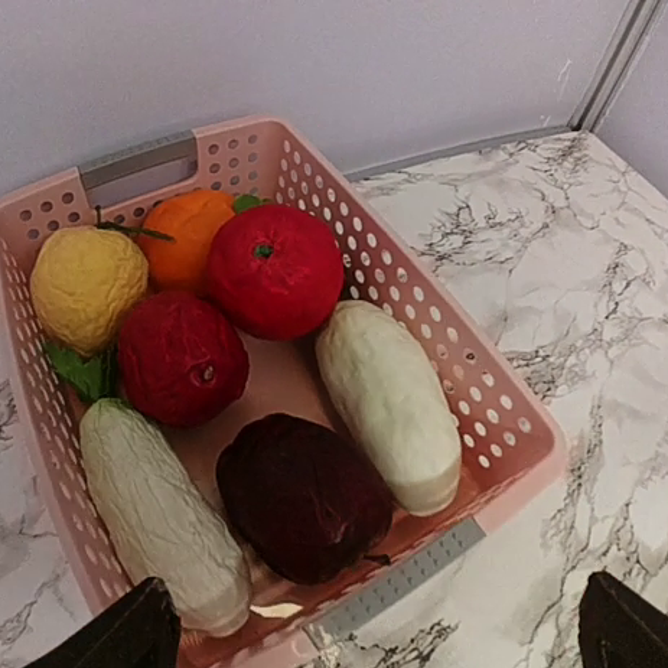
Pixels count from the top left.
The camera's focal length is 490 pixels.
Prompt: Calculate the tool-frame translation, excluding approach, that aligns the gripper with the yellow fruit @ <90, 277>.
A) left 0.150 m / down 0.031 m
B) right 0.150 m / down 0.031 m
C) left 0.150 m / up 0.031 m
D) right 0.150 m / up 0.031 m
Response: C

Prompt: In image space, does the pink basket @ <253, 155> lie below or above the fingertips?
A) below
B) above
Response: B

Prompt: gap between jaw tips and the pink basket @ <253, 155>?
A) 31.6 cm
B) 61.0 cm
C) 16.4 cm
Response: A

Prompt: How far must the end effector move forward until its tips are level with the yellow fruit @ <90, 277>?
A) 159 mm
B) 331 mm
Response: A

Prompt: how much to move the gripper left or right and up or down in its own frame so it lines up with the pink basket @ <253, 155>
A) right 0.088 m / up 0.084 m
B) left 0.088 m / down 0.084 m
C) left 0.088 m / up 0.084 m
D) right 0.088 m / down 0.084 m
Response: C

